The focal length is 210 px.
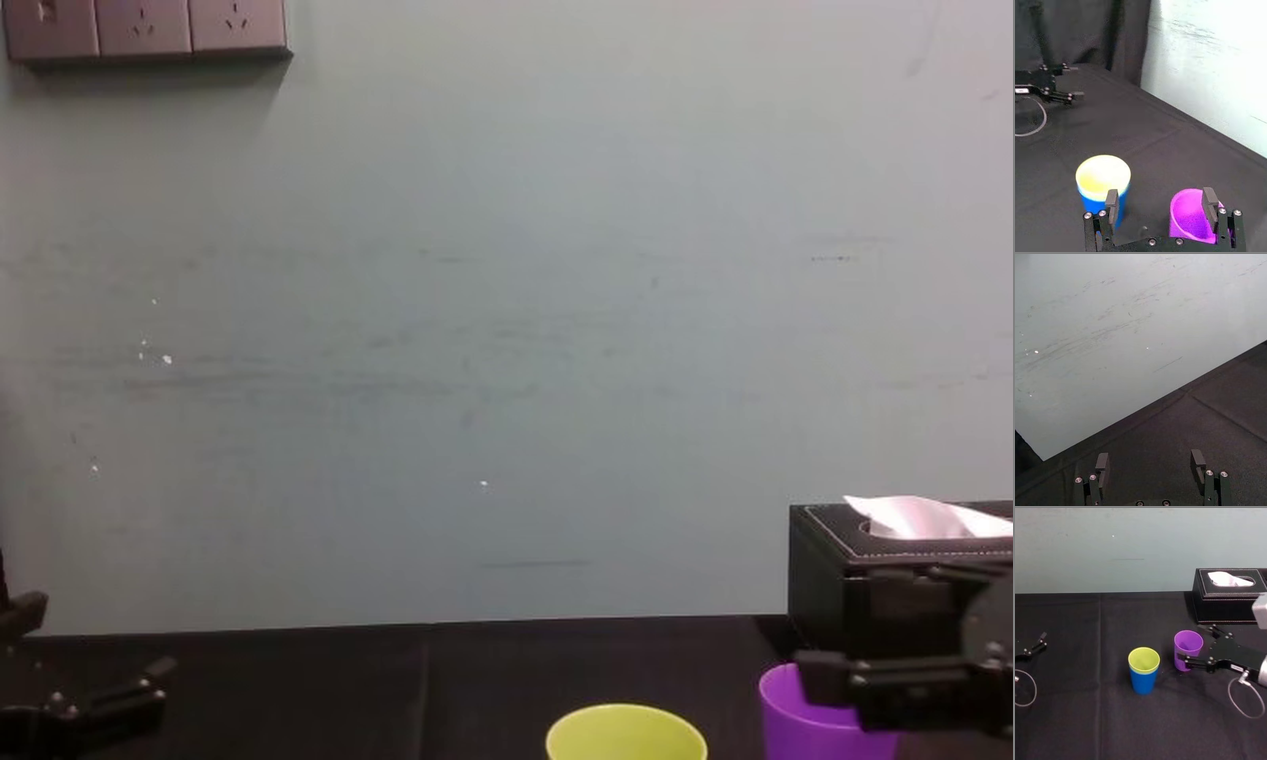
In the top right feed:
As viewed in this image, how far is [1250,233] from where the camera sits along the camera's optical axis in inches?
11.66

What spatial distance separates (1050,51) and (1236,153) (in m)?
0.765

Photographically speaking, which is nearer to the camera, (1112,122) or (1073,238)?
(1073,238)

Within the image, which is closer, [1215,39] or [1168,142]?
[1168,142]

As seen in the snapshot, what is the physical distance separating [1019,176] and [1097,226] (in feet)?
0.899

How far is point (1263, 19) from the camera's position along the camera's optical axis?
0.596 meters

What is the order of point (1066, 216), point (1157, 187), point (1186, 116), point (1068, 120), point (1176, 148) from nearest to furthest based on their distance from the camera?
point (1066, 216) < point (1157, 187) < point (1176, 148) < point (1068, 120) < point (1186, 116)

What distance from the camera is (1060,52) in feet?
2.763

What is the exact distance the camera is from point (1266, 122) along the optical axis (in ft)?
2.211

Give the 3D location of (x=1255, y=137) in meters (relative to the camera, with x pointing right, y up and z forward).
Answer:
(0.406, -0.042, 0.719)

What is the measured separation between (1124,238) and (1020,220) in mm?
151

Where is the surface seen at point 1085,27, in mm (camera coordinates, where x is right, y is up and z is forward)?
(-219, 393, 828)

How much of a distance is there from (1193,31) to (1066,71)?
560 millimetres

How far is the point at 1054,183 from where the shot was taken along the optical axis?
0.352 metres

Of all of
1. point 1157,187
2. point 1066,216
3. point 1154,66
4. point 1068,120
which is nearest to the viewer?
point 1066,216

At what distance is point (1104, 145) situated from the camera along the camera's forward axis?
447 mm

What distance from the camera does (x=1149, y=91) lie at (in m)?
1.117

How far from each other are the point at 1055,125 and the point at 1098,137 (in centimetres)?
11.4

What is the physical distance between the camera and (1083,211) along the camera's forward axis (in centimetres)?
31.0

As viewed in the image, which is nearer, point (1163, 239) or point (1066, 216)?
point (1163, 239)

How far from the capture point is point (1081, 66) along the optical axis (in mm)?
869

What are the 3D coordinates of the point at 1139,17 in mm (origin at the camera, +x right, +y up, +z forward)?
(-7, 426, 812)

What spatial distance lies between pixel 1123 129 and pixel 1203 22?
0.537m
